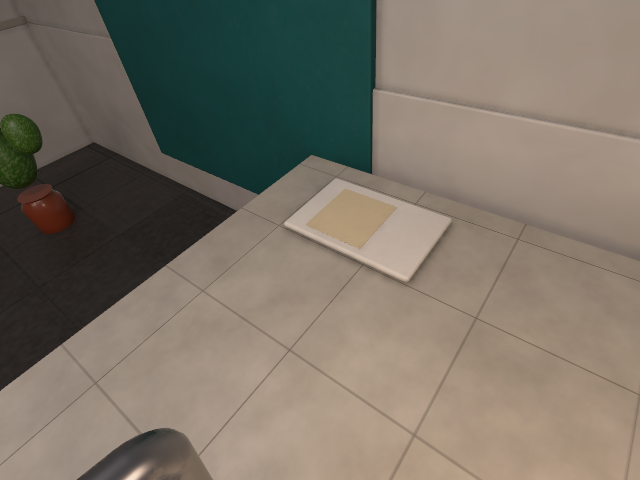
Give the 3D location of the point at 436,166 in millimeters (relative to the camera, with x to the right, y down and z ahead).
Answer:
(478, -301, 1499)

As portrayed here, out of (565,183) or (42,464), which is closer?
(42,464)

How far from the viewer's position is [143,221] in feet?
9.407

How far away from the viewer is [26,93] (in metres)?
3.344

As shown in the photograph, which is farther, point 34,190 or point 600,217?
point 34,190

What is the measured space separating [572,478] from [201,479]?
792mm

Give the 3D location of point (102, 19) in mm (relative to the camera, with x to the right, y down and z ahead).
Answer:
(-1437, -1457, 2416)

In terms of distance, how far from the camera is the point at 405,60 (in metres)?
1.334

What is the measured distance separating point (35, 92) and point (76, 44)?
966 millimetres

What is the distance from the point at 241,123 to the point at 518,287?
168.0 centimetres

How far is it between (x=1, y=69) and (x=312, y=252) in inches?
144.76

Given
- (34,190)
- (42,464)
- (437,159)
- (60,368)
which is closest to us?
(42,464)

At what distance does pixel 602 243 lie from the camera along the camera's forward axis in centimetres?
127.5

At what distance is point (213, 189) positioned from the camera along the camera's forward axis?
9.422 ft

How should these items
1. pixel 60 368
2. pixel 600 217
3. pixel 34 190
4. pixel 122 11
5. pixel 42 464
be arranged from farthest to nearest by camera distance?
pixel 34 190
pixel 122 11
pixel 600 217
pixel 60 368
pixel 42 464

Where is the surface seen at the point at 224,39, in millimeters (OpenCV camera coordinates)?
(-464, -975, 1779)

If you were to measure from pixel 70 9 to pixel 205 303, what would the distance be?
9.088ft

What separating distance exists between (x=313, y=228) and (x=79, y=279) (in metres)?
2.048

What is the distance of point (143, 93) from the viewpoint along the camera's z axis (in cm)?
259.4

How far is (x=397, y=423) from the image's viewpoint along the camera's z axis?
79.0 cm

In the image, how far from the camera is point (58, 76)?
11.283 feet

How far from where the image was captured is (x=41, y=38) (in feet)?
10.348

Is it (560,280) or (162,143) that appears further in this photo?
(162,143)
